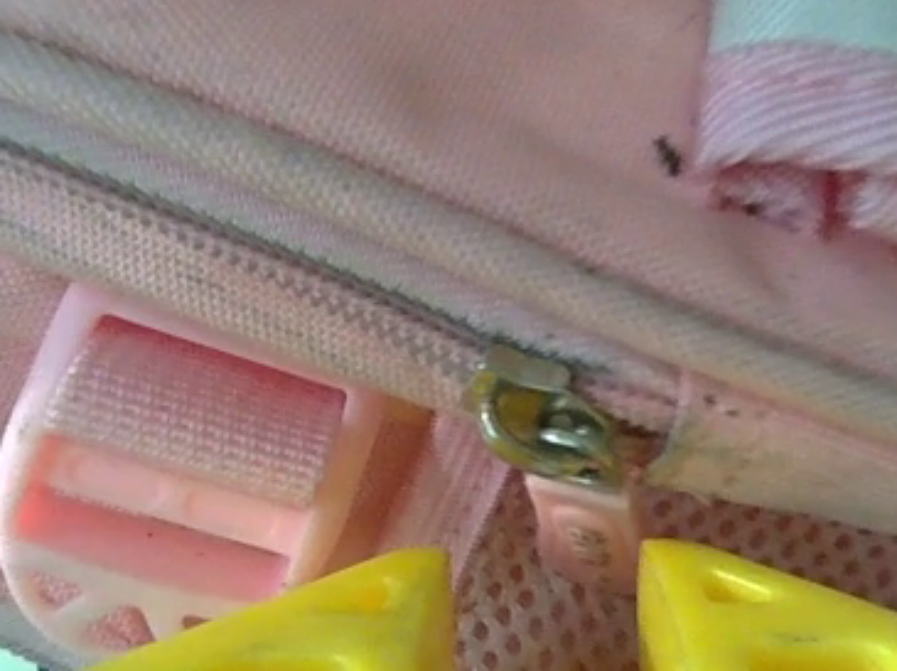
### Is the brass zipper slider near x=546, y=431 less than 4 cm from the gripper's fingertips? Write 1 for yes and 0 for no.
1

